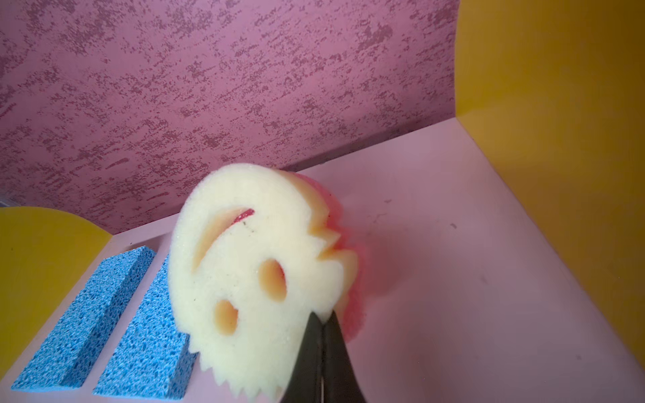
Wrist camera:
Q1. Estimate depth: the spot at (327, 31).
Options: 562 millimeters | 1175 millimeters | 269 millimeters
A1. 269 millimeters

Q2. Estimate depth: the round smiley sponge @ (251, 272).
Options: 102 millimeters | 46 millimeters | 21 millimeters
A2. 102 millimeters

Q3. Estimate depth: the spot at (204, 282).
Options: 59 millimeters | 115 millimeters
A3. 115 millimeters

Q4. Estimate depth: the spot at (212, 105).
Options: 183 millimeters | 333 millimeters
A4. 333 millimeters

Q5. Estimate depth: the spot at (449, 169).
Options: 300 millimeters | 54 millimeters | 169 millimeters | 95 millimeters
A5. 169 millimeters

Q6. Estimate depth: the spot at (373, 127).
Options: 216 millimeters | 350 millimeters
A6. 350 millimeters

